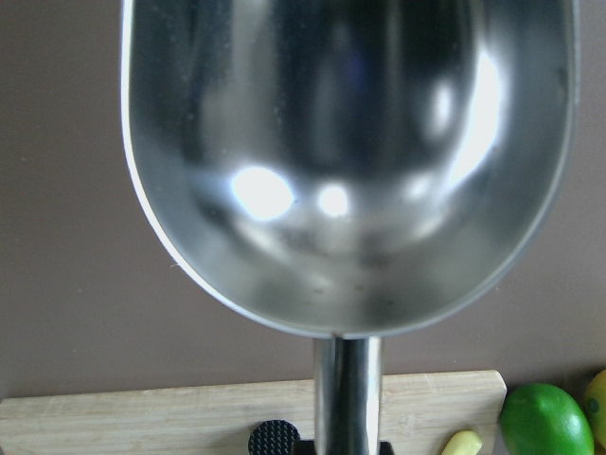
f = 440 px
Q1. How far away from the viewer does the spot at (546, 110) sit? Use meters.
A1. approximately 0.121m

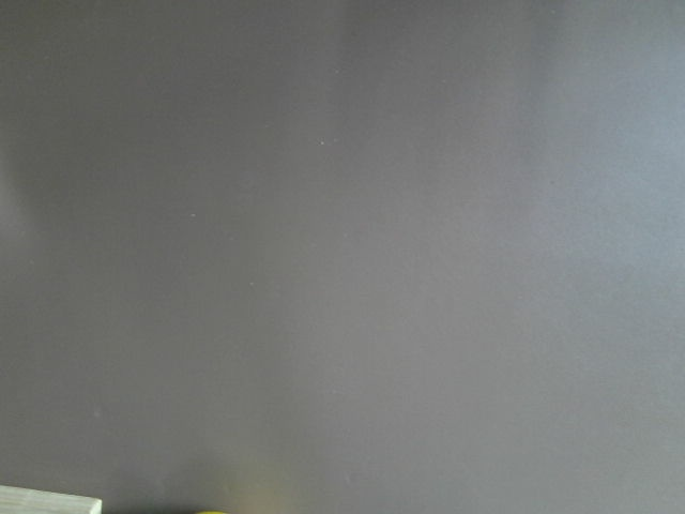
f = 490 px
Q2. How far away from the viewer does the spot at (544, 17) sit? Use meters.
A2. approximately 0.319m

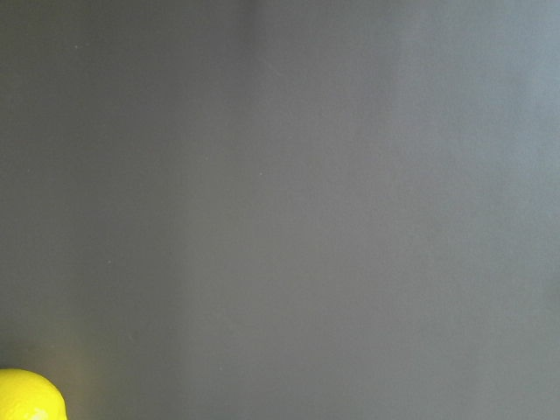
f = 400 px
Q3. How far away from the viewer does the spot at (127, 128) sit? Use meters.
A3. approximately 0.329m

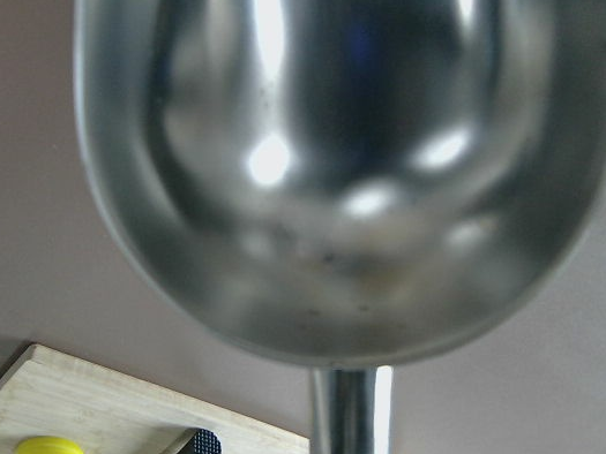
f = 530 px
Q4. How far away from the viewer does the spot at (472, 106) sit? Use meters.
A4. approximately 0.097m

